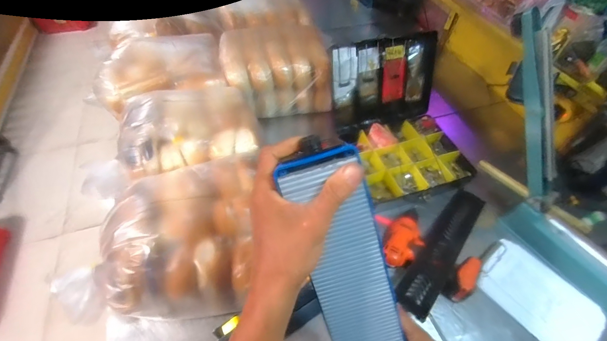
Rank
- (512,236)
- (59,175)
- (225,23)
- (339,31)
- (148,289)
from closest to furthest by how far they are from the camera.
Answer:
(148,289) < (512,236) < (225,23) < (339,31) < (59,175)

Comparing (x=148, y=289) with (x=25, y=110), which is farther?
(x=25, y=110)

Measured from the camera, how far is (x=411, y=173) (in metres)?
0.755

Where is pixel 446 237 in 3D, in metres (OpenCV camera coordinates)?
(0.317, 0.148, 0.657)

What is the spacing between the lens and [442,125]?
3.283 feet

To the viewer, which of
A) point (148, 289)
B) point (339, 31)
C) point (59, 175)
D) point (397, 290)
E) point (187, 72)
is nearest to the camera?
point (148, 289)

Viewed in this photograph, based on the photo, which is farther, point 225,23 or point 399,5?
point 399,5

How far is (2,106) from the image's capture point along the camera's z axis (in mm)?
1563

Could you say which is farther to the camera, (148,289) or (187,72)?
(187,72)

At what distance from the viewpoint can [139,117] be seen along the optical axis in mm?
632

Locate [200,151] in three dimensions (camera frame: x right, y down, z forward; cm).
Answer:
(-21.5, -3.9, 61.7)

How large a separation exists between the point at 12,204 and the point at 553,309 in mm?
2009

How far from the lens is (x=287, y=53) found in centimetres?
80.5

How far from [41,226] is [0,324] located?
0.377m

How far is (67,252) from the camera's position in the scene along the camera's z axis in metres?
1.261

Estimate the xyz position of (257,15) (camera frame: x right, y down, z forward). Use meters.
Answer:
(-0.146, -0.491, 0.935)

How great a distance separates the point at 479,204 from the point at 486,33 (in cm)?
57.9

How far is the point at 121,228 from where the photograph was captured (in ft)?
1.519

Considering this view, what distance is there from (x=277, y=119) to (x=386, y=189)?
0.398 meters

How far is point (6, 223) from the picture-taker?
51.37 inches

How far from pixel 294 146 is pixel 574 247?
0.674 m

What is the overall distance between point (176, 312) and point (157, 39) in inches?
26.44

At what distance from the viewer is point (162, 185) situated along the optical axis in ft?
1.826
